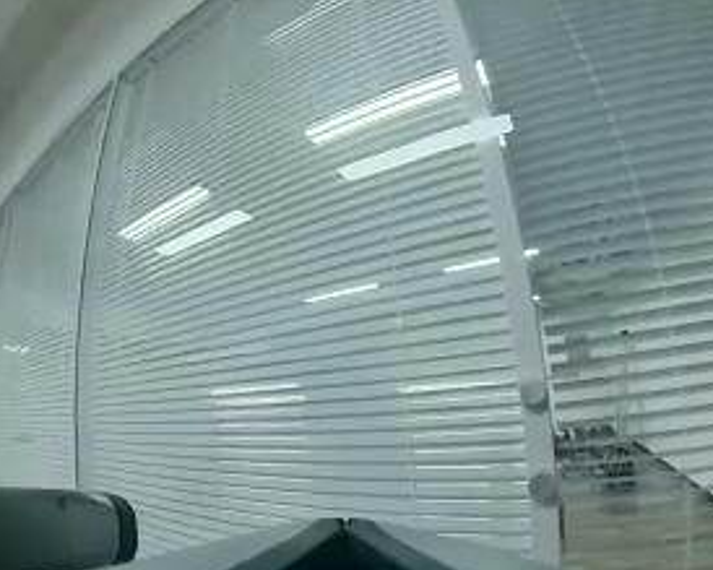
Q: Of the spot at (154,271) and the spot at (428,89), which lies nearer to the camera? Use a full sentence.
A: Between the spot at (154,271) and the spot at (428,89), the one more in the foreground is the spot at (428,89).
Q: Of the spot at (204,225) and the spot at (45,459), which lies nearer to the camera? Use a full sentence.
A: Between the spot at (204,225) and the spot at (45,459), the one more in the foreground is the spot at (204,225).
Q: Of the spot at (6,178) and the spot at (495,337), which lies nearer to the camera? Use a full sentence.
A: Between the spot at (6,178) and the spot at (495,337), the one more in the foreground is the spot at (495,337).
